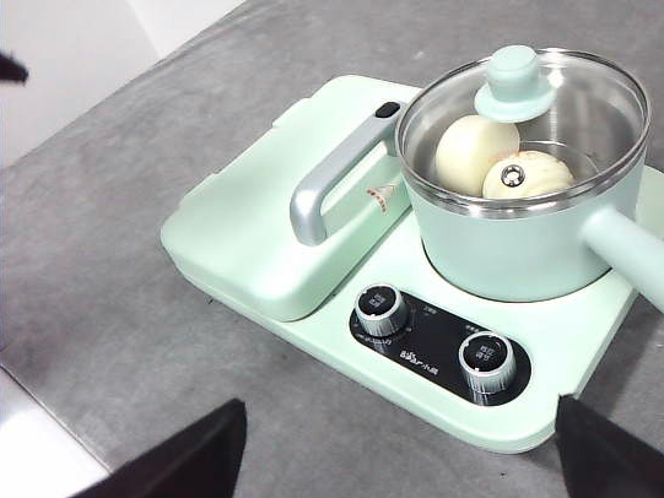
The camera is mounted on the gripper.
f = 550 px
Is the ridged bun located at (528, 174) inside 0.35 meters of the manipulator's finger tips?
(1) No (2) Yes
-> 2
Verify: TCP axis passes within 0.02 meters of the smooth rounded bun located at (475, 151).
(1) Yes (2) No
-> 2
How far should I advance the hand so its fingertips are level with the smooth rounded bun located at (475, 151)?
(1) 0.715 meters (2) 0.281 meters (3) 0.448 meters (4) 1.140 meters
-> 2
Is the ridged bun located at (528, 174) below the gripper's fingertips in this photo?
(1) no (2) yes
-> 1
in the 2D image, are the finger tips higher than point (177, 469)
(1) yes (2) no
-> 1
